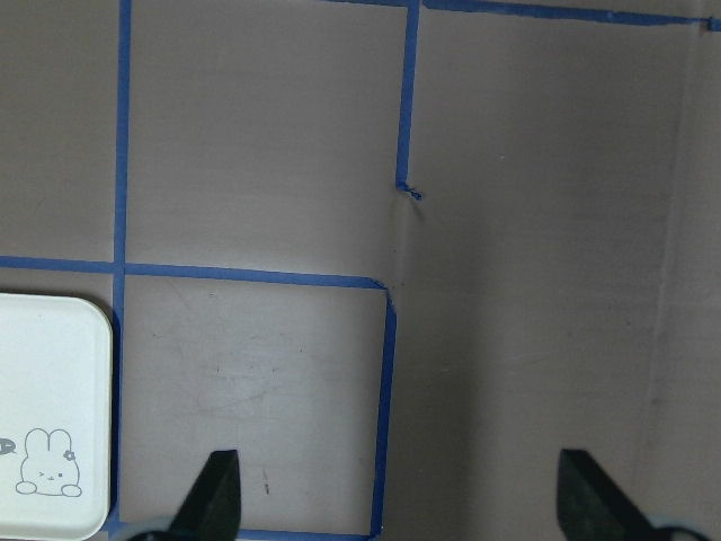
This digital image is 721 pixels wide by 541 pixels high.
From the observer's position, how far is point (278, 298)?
0.462m

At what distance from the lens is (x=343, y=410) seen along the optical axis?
1.551 feet

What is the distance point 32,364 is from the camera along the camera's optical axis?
1.515 feet

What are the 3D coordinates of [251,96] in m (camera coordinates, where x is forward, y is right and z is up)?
(0.445, -0.095, 0.150)

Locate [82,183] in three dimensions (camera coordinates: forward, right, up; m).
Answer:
(0.450, -0.242, 0.077)

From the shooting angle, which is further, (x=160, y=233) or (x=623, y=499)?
(x=160, y=233)

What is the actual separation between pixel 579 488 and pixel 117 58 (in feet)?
1.536

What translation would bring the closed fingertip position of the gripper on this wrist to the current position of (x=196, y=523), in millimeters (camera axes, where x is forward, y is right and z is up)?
(-50, -48, 4)

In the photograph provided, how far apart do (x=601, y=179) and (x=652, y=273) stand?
96 millimetres

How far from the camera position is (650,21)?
1.459ft

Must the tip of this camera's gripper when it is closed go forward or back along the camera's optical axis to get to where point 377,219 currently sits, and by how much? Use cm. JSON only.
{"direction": "forward", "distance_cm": 29.7}

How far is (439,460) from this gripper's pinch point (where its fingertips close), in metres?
0.343

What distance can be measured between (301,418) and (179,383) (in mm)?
113

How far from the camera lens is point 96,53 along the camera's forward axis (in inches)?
17.31

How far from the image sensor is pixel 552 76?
44.7cm

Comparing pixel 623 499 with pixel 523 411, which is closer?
pixel 623 499

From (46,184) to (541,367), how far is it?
0.463m

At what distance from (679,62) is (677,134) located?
0.061 meters

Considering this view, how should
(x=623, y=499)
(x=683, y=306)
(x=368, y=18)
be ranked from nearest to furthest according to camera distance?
(x=623, y=499) → (x=368, y=18) → (x=683, y=306)

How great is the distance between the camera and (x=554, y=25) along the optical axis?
17.46 inches

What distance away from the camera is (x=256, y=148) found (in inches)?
17.69

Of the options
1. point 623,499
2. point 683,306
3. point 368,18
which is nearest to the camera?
point 623,499

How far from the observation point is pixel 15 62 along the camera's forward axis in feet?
1.441

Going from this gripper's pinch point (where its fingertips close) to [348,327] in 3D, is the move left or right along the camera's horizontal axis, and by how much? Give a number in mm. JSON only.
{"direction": "left", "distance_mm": 26}

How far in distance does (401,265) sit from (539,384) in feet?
0.544

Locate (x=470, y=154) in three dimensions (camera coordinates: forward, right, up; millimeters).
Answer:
(453, 93, 102)
